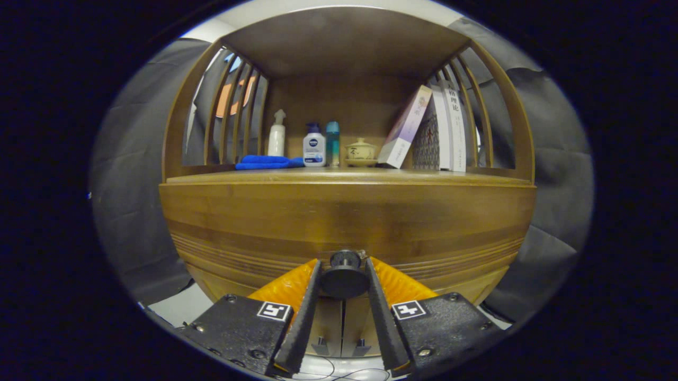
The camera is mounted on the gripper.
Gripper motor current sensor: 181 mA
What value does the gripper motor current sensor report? 181 mA
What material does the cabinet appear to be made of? The cabinet appears to be made of wood.
Give me the depth of the drawer knob located at 344,276. Measure in cm. 10.4 cm.
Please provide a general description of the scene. A wide-angle view shows a wooden cabinet with an open shelf holding several bottles, a small lidded pot, a blue cloth-like item and some books. Below the shelf, a gripper with black and orange fingers is positioned around a dark round knob. Dark material hangs on both sides of the cabinet.
Estimate how far the spot at pixel 401,226 lies from the drawer knob located at 344,276 in the physical scene. Measure in cm. 7.1 cm.
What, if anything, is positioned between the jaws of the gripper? A round, dark knob on the front of the furniture is positioned between the jaws of the gripper.
